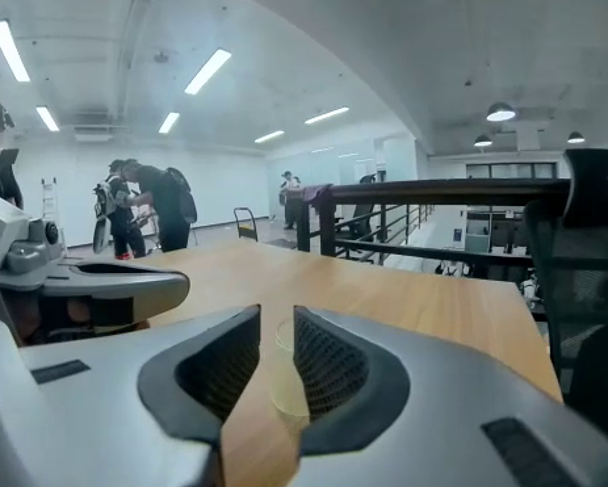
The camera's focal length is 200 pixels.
Question: Locate a dark railing and estimate the distance from the camera (cm). Don't guess: give 'absent' if it isn't shown.
Answer: x=447, y=197, 49 centimeters

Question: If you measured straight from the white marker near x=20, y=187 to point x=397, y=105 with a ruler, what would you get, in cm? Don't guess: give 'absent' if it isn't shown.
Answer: absent

Question: Let me know the depth of point x=259, y=59. (in cm)
Answer: Around 227 centimeters.

Question: is point x=251, y=51 behind point x=279, y=70 depth-wise
Answer: No.

